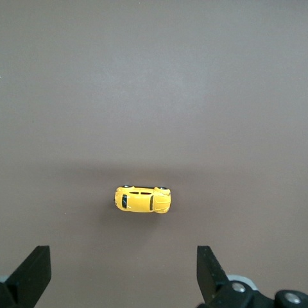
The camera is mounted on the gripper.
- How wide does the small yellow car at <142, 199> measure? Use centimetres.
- I'd estimate 4.7 cm.
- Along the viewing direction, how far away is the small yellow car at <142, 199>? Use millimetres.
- 447 mm.
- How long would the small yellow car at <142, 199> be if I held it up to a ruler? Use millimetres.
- 105 mm end to end.
